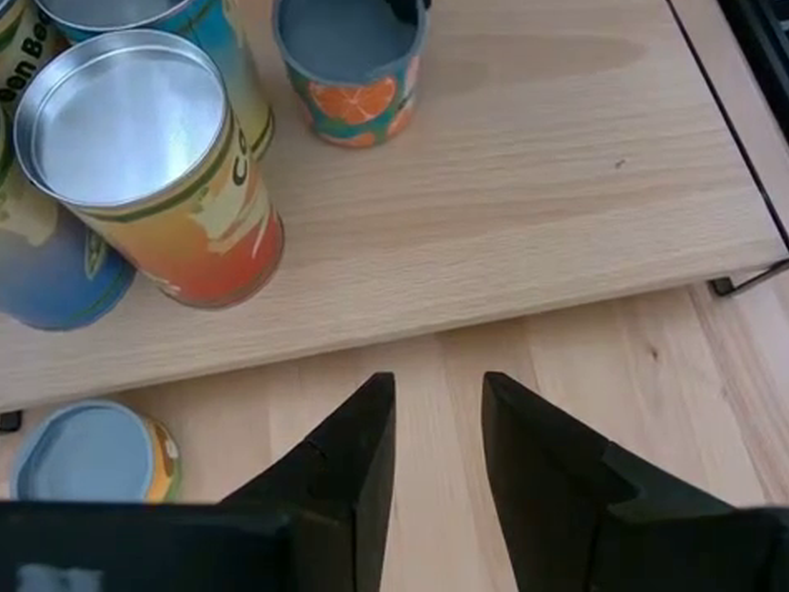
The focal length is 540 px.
Query: For alignment with the small can at <95, 455>, how should the TCP move across and up or down in its own frame? Measure in mm. Reply in plain English.
Result: The horizontal and vertical correction to target the small can at <95, 455> is 147 millimeters left and 98 millimeters down.
